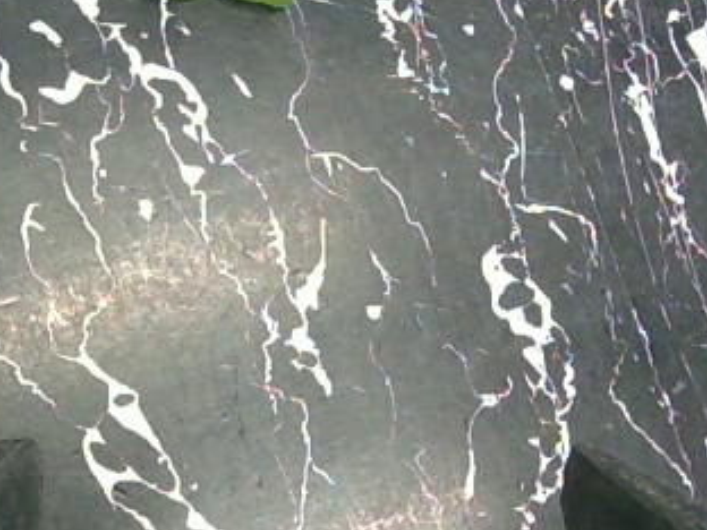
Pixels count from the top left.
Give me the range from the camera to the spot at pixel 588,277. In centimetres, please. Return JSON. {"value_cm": 37.3}
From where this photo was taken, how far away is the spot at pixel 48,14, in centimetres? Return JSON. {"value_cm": 30.8}
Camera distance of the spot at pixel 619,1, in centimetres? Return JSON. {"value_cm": 40.8}
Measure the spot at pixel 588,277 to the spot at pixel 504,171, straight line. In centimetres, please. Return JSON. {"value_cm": 5.6}
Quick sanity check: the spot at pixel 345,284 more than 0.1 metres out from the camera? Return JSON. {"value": true}
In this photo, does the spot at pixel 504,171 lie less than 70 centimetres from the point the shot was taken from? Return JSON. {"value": true}
